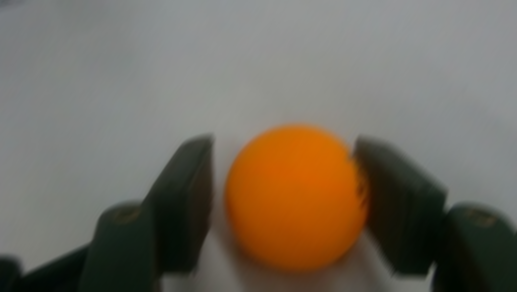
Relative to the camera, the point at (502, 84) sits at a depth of 13.7 centimeters.
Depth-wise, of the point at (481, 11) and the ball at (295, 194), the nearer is the ball at (295, 194).
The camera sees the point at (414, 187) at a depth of 6.6 centimeters.
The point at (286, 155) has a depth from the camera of 8.0 centimeters.
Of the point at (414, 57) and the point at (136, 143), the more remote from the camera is the point at (414, 57).
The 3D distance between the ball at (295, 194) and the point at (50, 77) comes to 13.0 centimeters.
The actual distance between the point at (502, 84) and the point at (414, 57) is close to 3.9 centimeters.
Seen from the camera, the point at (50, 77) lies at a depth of 13.8 centimeters.
